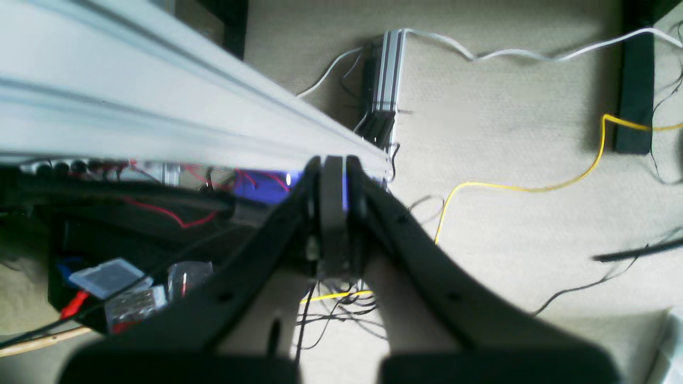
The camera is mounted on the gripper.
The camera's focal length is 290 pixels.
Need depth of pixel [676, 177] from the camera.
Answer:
68.5cm.
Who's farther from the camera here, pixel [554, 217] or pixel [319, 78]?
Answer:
Pixel [319, 78].
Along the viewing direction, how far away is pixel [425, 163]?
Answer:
83.2cm.
